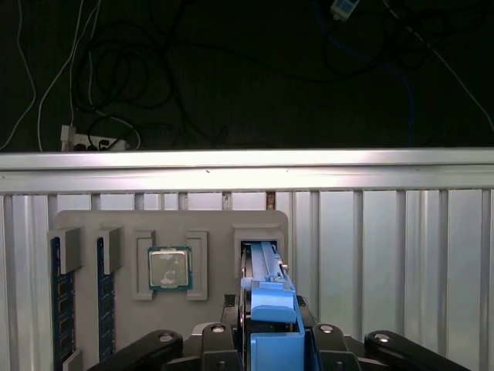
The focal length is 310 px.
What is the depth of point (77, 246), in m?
0.263
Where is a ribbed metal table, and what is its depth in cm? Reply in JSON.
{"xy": [387, 256], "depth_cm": 28.2}
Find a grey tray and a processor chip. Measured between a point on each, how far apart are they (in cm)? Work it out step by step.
Grey tray: pixel (208, 224), depth: about 27.0 cm
Processor chip: pixel (169, 270), depth: about 25.9 cm
Gap in the image plane: about 4.9 cm
Depth gap = 27.0 - 25.9 = 1.1 cm
Straight-line distance = sqrt(gap in the image plane^2 + depth gap^2) = sqrt(4.9^2 + 1.1^2) = 5.0 cm
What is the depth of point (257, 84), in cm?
109.6
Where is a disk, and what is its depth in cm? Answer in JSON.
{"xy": [266, 297], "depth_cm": 12.5}
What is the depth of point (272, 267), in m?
0.173
